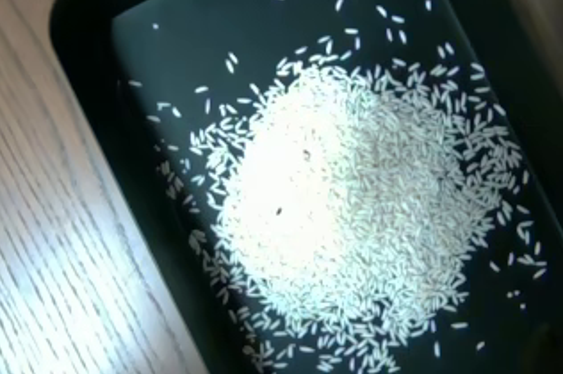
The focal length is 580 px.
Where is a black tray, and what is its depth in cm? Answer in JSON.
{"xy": [168, 8], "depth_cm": 28.7}
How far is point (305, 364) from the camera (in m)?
0.284
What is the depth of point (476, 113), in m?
0.279
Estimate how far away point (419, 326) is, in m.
0.281
